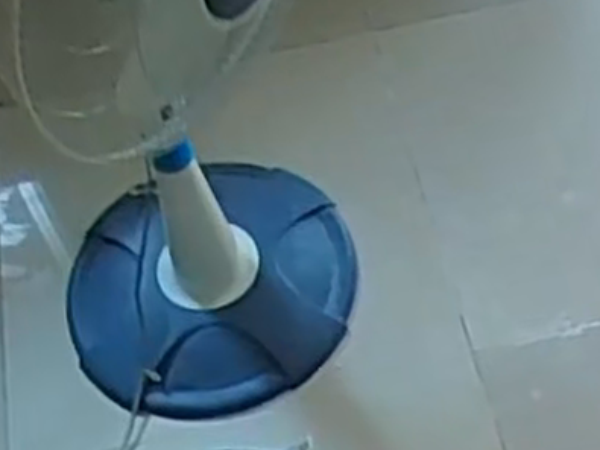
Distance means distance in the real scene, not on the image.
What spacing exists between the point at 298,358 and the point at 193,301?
164 millimetres

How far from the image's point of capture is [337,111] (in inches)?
71.65

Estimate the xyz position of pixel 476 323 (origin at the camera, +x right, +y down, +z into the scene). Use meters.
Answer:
(0.247, 0.138, 1.670)

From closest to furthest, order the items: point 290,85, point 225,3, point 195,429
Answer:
point 225,3
point 195,429
point 290,85

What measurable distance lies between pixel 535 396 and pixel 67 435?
609 millimetres

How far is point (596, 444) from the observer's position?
5.013 feet

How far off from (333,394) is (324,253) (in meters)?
0.210

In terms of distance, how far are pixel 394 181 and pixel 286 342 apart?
1.018ft

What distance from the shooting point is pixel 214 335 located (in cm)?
161.5

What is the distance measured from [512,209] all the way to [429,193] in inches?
5.04

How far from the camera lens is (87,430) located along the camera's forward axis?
5.311 ft

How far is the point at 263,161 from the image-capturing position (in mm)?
1786

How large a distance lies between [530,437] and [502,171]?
1.384 feet

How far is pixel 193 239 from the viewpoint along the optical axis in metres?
1.576

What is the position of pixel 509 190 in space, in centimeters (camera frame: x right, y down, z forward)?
(31.4, -5.0, 176.6)

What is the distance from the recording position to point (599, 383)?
156.8 centimetres

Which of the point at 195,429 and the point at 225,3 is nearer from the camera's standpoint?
the point at 225,3

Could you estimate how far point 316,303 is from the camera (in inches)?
66.63

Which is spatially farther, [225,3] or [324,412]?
[324,412]

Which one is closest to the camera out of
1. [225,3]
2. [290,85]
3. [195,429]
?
[225,3]

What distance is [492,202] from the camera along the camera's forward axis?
1.759 meters

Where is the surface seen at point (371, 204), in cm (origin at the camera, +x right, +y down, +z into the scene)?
(10.6, -3.0, 176.9)
